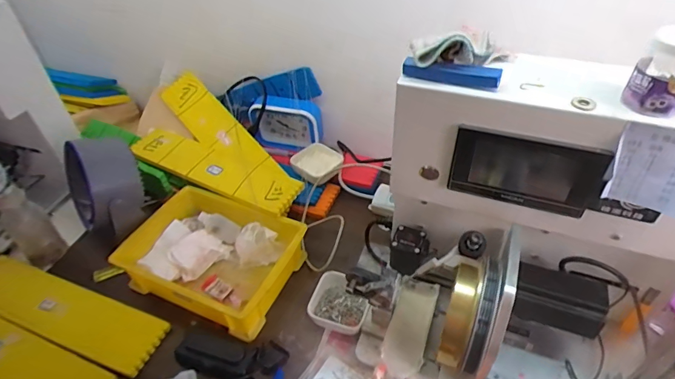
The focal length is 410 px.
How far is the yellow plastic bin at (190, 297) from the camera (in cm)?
64.3
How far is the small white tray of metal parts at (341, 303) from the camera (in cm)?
59.7
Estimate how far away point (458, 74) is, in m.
0.389
